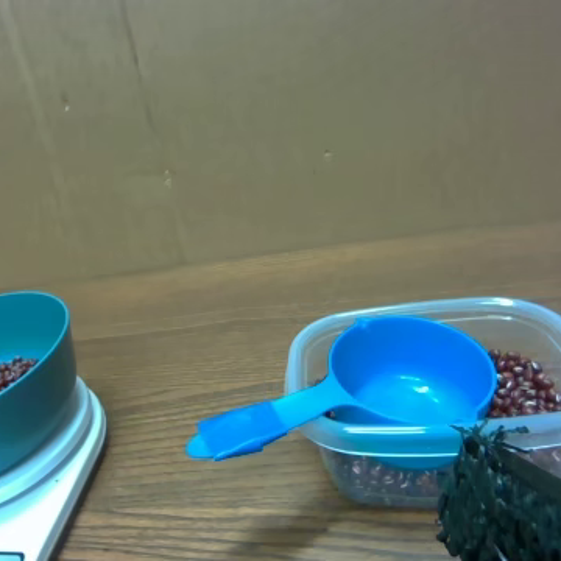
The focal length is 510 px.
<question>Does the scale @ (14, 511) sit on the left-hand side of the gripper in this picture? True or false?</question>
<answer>true</answer>
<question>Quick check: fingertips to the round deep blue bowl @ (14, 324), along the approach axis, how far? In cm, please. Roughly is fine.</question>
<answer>29 centimetres</answer>
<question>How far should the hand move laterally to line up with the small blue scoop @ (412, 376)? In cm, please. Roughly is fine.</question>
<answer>right: 13 centimetres</answer>
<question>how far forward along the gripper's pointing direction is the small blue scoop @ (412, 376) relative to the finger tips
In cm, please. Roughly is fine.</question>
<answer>19 centimetres</answer>
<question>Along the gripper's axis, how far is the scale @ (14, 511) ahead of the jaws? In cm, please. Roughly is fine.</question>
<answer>15 centimetres</answer>
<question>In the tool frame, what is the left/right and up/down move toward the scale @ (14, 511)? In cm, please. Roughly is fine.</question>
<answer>left: 12 centimetres, then down: 19 centimetres</answer>
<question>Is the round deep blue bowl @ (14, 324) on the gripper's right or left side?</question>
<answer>left</answer>
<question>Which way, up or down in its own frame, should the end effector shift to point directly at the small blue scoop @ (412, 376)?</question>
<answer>down</answer>
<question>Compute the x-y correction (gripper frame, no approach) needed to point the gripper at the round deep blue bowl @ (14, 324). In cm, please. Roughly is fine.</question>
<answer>left: 16 centimetres, then down: 14 centimetres</answer>
